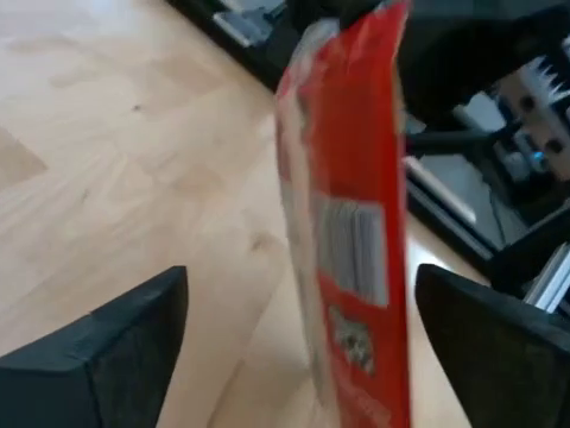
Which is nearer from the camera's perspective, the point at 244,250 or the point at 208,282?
the point at 208,282

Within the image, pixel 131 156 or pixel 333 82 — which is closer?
pixel 333 82

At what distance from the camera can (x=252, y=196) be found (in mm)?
293

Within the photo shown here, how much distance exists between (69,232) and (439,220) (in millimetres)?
401

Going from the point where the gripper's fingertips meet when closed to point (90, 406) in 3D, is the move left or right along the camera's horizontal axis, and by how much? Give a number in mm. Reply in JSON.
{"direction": "left", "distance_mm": 35}

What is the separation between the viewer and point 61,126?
0.727 ft

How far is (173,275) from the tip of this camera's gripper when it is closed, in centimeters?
3.6

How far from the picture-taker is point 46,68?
24.5 centimetres

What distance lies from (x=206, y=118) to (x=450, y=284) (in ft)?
0.90

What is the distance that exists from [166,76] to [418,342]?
0.992 feet

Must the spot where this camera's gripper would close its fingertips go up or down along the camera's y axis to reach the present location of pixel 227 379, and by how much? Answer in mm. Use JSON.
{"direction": "down", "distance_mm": 61}

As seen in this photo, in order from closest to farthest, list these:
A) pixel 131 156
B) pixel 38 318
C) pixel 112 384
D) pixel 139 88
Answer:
pixel 112 384, pixel 38 318, pixel 131 156, pixel 139 88

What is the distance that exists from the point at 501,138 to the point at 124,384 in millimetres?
164

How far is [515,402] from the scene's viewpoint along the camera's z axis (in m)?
0.07

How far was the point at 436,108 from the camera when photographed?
151 mm

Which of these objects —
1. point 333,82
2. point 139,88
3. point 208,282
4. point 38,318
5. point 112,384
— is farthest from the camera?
point 139,88

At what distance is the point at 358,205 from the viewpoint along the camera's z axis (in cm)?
9.2

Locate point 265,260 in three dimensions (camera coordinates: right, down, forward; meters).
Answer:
(-0.013, 0.031, 0.256)

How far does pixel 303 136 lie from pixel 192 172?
0.17 metres

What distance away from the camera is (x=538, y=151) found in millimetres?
155

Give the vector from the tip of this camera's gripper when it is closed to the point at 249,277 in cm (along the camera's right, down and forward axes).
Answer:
(-2.7, 1.9, 12.7)

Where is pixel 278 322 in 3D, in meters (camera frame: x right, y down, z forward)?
(-0.004, 0.065, 0.229)

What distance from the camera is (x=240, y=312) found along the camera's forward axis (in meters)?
0.22

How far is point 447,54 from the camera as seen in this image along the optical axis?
0.14m

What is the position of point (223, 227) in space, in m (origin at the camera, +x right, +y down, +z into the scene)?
(-0.040, 0.009, 0.252)

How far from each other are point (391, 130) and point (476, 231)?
462 mm

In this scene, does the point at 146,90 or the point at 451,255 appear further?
the point at 451,255
